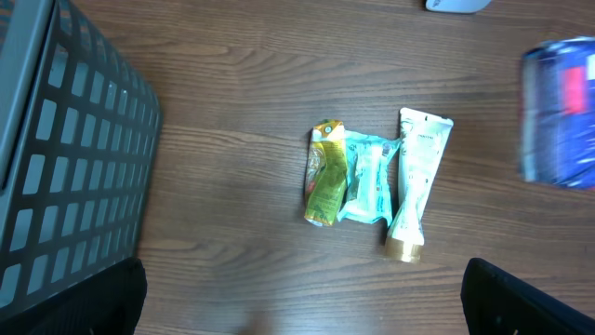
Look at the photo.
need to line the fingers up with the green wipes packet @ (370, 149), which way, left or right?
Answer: right
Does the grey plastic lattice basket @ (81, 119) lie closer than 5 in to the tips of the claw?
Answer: no
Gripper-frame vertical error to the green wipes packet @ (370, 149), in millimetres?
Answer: 82 mm down
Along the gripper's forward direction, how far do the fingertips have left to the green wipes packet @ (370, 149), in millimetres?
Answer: 302 mm
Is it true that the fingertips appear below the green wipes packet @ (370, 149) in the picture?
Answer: yes
